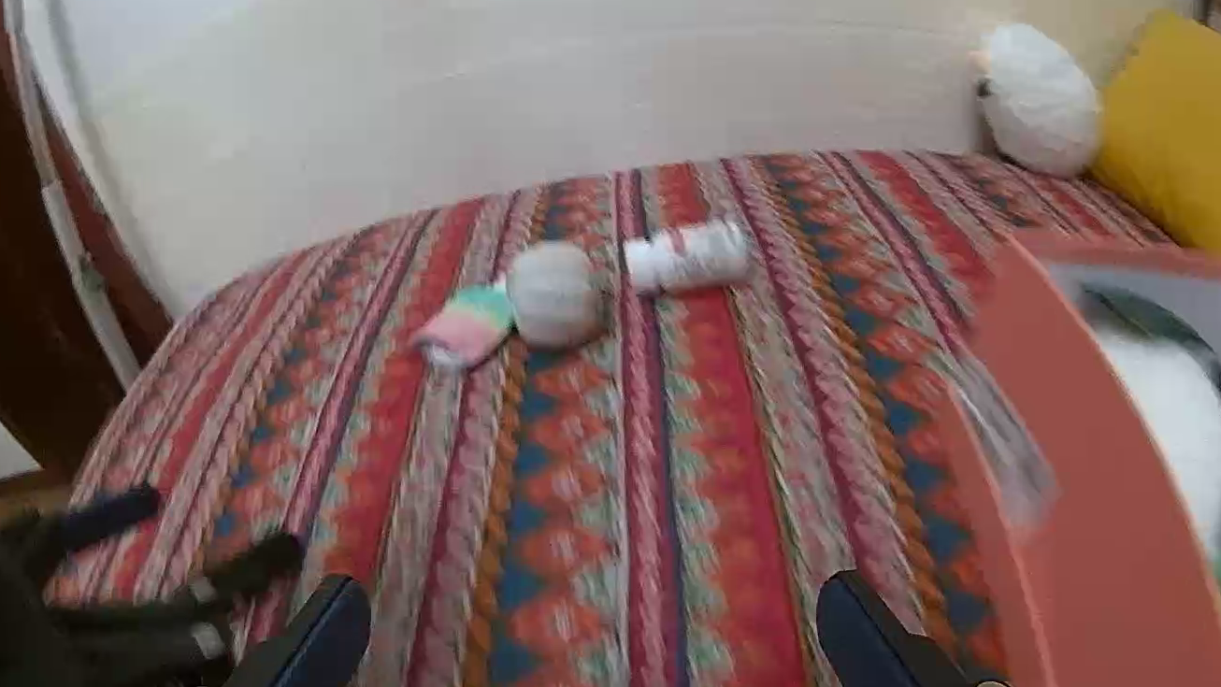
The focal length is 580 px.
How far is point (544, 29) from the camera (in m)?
0.497
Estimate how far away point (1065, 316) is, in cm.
17.6
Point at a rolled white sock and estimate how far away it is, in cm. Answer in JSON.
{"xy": [687, 256], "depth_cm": 37.5}
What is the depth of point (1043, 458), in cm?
20.4
